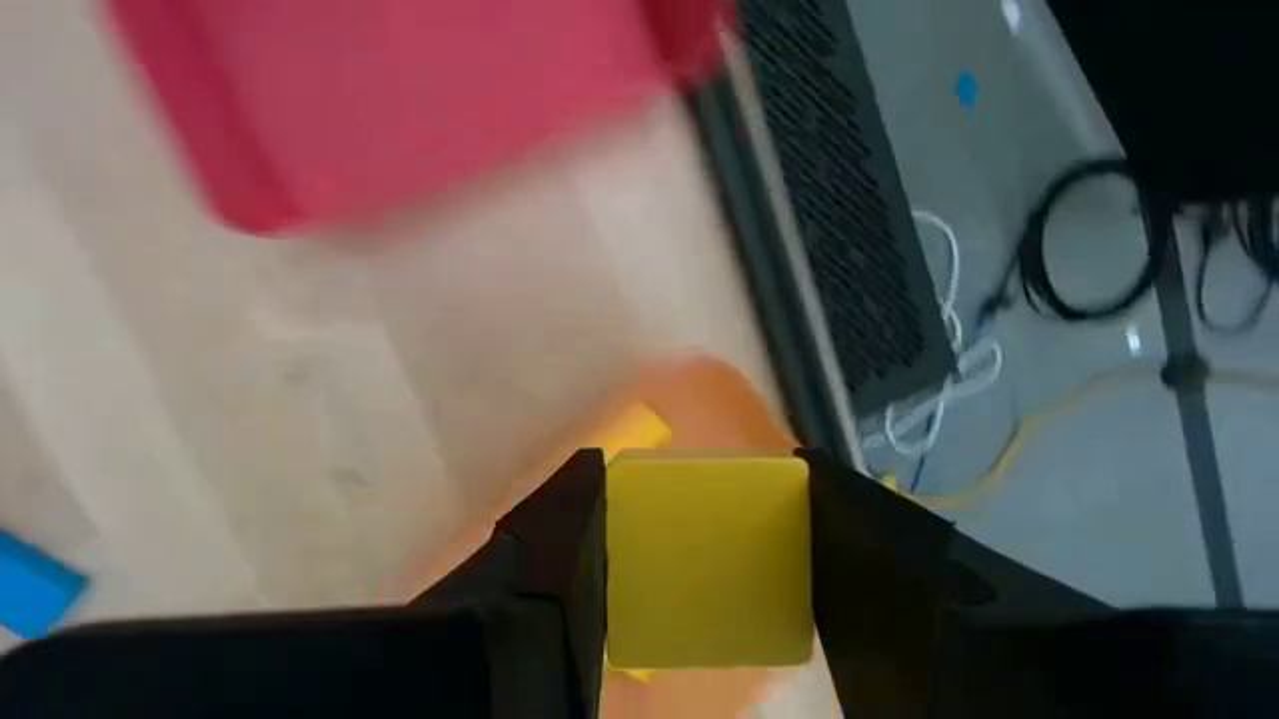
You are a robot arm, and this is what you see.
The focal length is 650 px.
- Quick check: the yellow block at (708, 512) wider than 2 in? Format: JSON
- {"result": false}
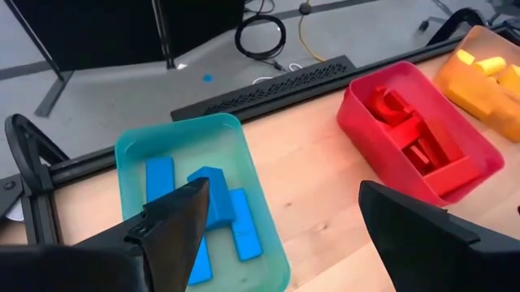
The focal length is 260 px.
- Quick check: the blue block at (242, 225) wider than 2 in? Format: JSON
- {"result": false}
